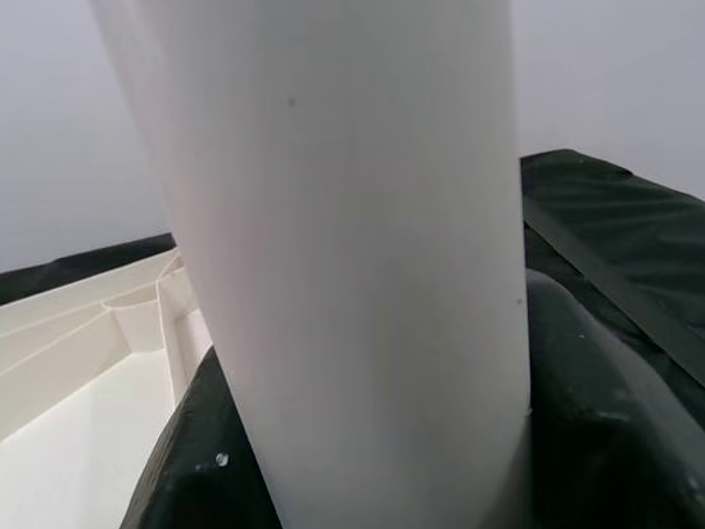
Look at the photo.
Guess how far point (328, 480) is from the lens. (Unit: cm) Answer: 6 centimetres from the camera.
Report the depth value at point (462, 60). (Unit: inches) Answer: The camera is 2 inches from point (462, 60).
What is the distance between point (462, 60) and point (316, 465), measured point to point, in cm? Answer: Just about 5 centimetres.
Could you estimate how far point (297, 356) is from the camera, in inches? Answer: 2 inches from the camera.
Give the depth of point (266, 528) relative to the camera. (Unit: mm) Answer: The camera is 62 millimetres from point (266, 528).
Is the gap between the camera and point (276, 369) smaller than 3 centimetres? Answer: No.
